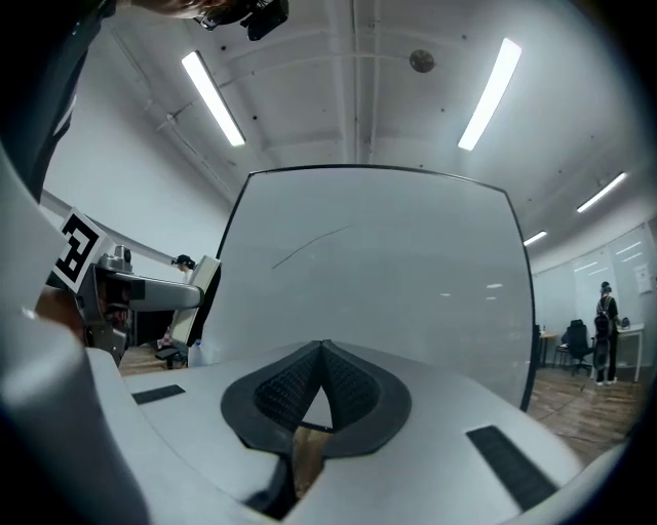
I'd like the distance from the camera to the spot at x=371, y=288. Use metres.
0.419
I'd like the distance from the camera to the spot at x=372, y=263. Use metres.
0.445
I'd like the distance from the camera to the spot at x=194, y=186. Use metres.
2.073
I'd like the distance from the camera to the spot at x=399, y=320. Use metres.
0.376
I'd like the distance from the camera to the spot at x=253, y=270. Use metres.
0.488
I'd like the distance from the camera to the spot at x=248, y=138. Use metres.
1.900
